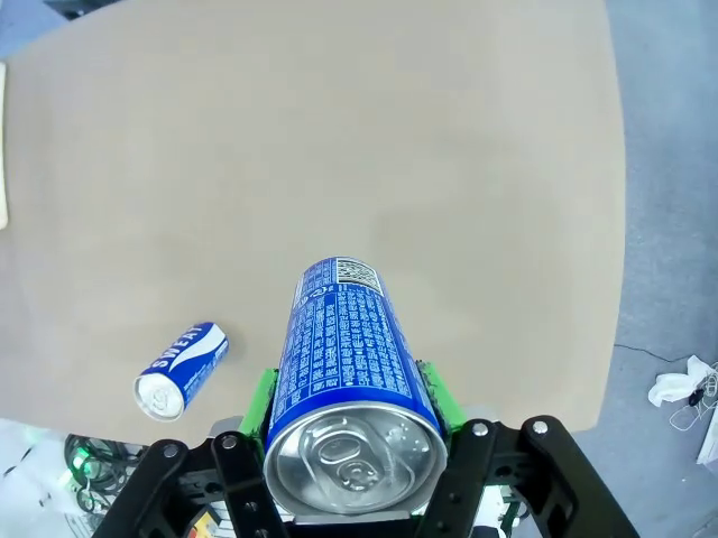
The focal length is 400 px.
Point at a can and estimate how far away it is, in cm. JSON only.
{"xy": [355, 445], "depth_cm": 9.8}
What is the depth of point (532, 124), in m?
0.385
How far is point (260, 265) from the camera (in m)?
0.427
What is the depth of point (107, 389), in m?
0.470
